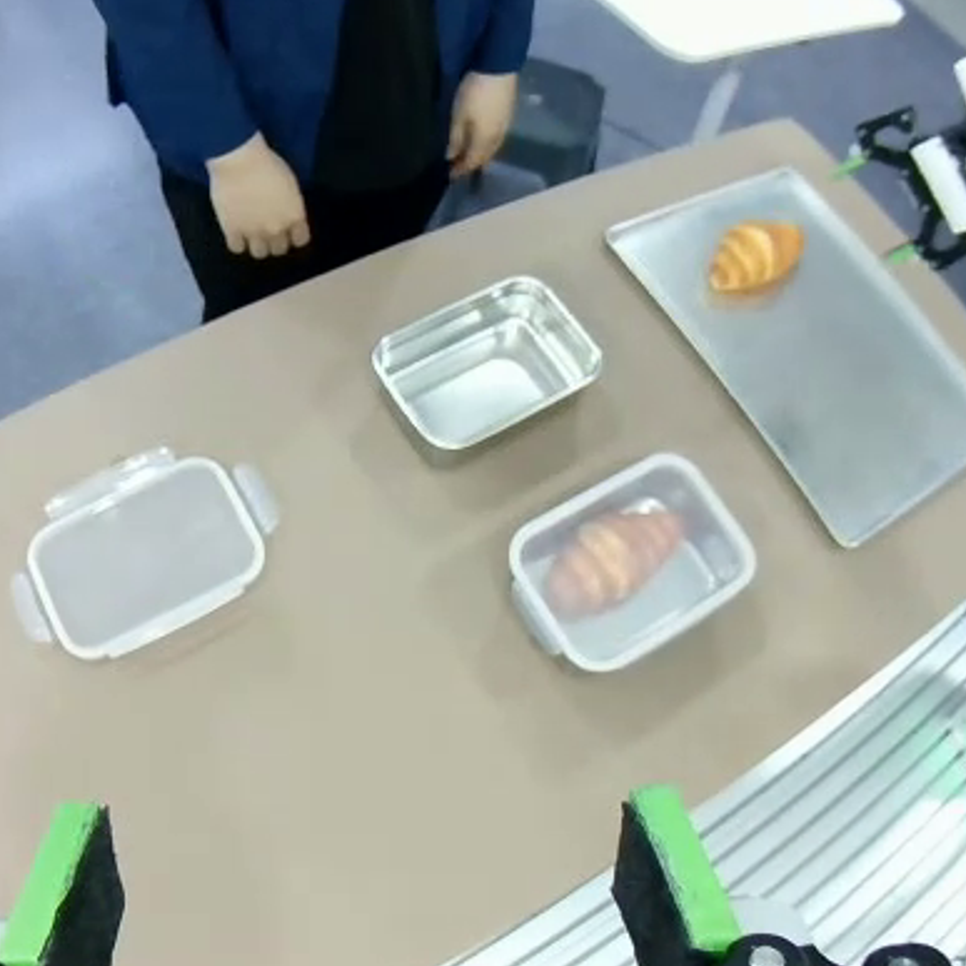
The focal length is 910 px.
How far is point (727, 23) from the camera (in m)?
1.07
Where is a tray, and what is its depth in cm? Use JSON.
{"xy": [832, 360], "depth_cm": 85.0}
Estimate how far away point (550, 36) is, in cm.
229.9
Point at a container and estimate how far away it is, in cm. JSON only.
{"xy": [710, 567], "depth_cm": 75.1}
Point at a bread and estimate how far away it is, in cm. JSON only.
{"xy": [615, 552], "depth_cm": 72.0}
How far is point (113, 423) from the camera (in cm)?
79.3
